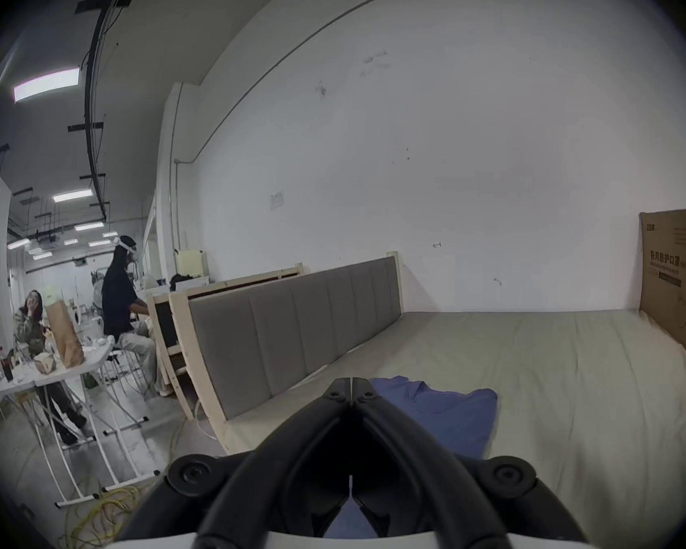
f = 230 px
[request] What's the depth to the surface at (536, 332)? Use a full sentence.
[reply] The picture puts the surface at (536, 332) at a depth of 27.5 inches.
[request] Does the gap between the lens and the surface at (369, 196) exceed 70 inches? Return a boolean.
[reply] False
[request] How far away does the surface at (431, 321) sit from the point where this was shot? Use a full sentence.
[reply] Along the camera's viewing axis, the surface at (431, 321) is 44.7 inches out.
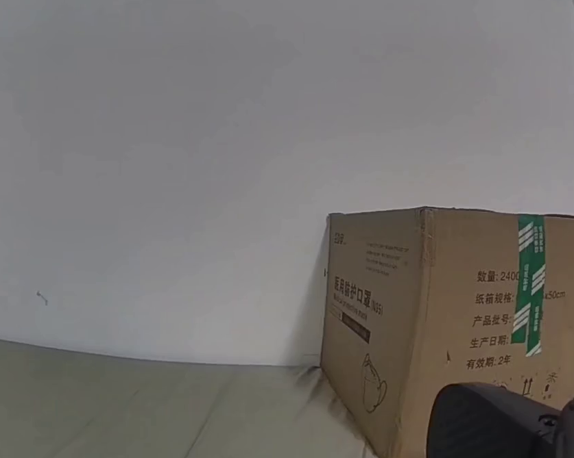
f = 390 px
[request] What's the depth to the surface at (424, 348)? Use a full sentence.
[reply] The picture puts the surface at (424, 348) at a depth of 26.3 inches.
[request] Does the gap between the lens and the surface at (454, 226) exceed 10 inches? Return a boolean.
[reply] True
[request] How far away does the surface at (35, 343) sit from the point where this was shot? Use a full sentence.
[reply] Along the camera's viewing axis, the surface at (35, 343) is 42.8 inches out.
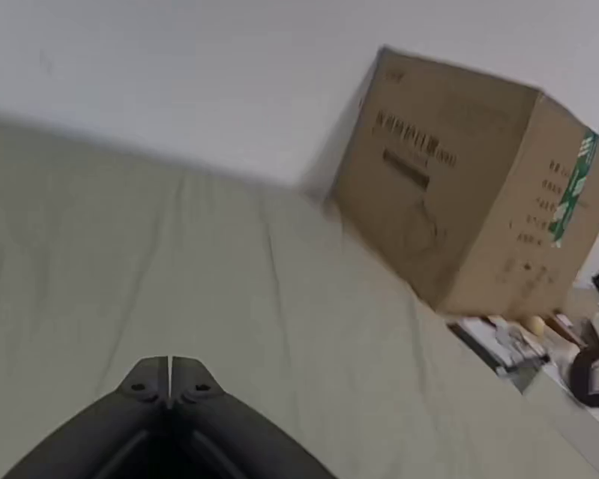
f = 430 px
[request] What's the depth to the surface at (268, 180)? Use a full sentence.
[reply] The picture puts the surface at (268, 180) at a depth of 45.4 inches.
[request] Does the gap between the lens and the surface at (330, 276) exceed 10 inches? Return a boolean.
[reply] True
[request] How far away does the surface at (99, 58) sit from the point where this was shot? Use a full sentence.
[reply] Along the camera's viewing axis, the surface at (99, 58) is 37.1 inches out.
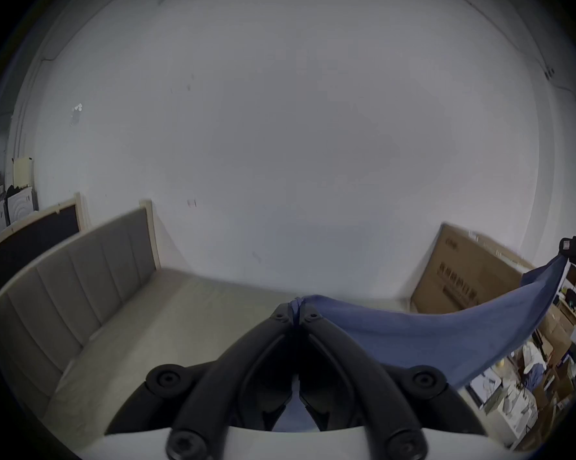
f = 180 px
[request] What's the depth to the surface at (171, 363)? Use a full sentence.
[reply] The picture puts the surface at (171, 363) at a depth of 16.5 inches.
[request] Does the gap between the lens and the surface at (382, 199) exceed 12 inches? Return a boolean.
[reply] True
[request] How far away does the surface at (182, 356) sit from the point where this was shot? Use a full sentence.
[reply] Along the camera's viewing axis, the surface at (182, 356) is 18.0 inches out.
